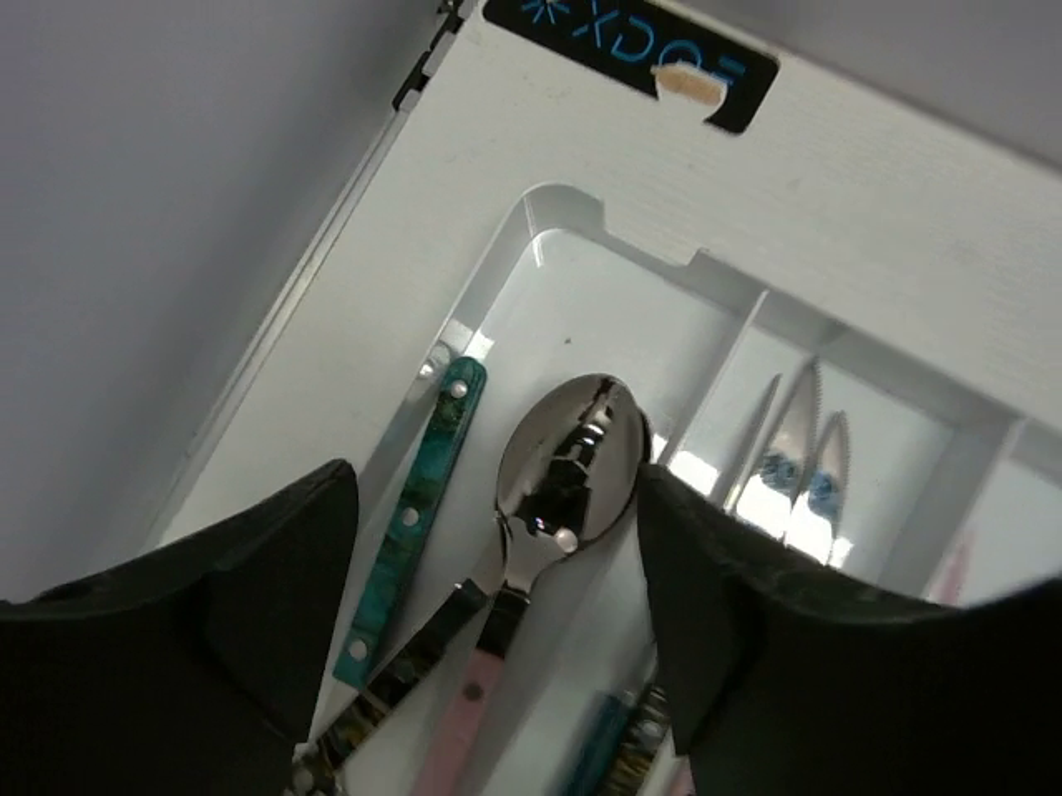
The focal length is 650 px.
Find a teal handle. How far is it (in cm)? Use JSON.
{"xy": [423, 504], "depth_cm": 21.9}
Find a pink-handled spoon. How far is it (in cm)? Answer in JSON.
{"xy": [573, 456], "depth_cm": 19.7}
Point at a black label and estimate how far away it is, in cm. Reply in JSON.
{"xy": [633, 58], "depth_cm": 24.1}
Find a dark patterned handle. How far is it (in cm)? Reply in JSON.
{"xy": [399, 680], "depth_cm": 20.5}
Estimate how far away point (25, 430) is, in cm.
20.4
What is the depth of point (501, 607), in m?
0.205
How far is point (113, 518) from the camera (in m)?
0.260
